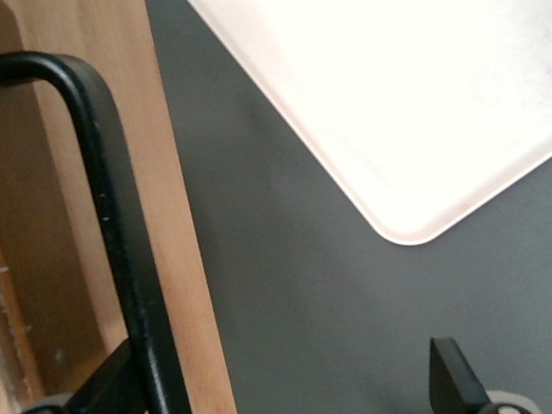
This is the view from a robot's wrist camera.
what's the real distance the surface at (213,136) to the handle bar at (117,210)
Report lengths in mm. Roughly 290 mm in a straight line.
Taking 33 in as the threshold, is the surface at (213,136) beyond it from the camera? no
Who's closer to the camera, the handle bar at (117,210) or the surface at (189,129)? Going with the handle bar at (117,210).
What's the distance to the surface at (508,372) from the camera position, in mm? 395 mm or so.
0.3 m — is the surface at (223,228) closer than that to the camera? no
